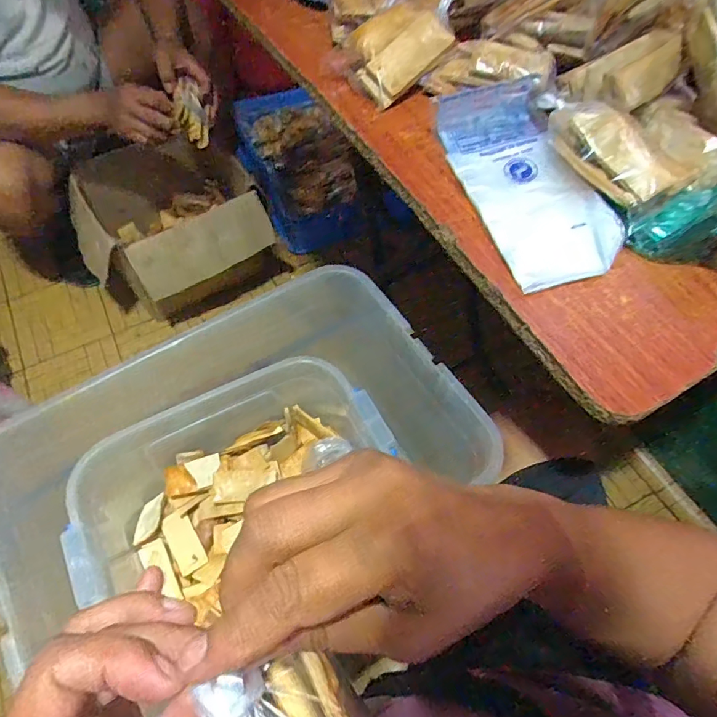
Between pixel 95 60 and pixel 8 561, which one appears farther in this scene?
pixel 95 60

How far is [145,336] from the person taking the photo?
3.801 ft

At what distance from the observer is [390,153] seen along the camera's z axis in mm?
439

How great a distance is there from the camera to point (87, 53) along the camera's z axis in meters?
1.007

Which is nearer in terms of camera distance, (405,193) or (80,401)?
(405,193)

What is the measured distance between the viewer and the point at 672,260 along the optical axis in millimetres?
392

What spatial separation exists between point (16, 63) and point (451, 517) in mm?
1200

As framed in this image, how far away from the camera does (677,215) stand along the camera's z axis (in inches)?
15.58

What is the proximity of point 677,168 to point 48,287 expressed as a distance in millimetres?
1318

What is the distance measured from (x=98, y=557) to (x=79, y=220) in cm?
76.7

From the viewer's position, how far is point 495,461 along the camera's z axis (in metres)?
0.511

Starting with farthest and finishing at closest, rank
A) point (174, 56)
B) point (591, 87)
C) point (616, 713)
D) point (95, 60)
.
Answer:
point (95, 60) → point (174, 56) → point (591, 87) → point (616, 713)

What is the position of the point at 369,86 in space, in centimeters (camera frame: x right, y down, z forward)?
(1.1, -26.5, 47.0)

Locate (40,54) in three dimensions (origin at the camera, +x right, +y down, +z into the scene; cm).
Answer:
(-62.3, -59.7, 94.6)

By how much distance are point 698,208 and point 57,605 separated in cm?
67.2

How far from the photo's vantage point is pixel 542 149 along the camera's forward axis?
41.8 centimetres

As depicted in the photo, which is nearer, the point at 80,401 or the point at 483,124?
the point at 483,124

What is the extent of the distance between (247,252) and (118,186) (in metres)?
0.377

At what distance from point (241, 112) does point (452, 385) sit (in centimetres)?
120.3

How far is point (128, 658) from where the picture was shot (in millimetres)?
158

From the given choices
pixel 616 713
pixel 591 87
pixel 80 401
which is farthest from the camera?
pixel 80 401

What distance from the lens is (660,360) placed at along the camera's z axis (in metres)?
0.347

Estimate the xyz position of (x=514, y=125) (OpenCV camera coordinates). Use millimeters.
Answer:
(146, -218, 451)
